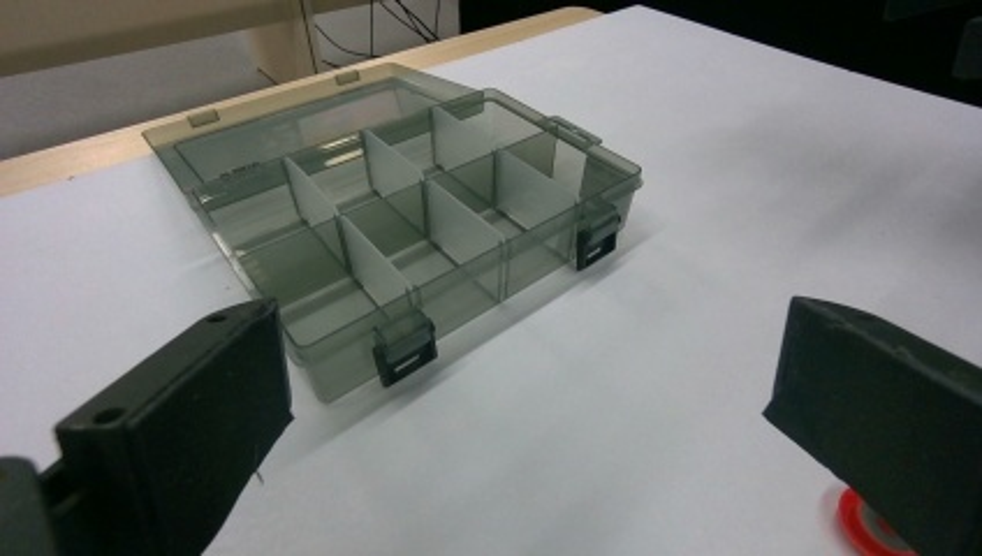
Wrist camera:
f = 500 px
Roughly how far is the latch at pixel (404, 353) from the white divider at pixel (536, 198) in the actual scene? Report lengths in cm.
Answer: 11.4 cm
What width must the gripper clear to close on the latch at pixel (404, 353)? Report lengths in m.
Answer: 0.025 m
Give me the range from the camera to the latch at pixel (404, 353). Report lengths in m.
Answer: 0.201 m
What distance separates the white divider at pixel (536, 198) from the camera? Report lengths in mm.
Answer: 266 mm
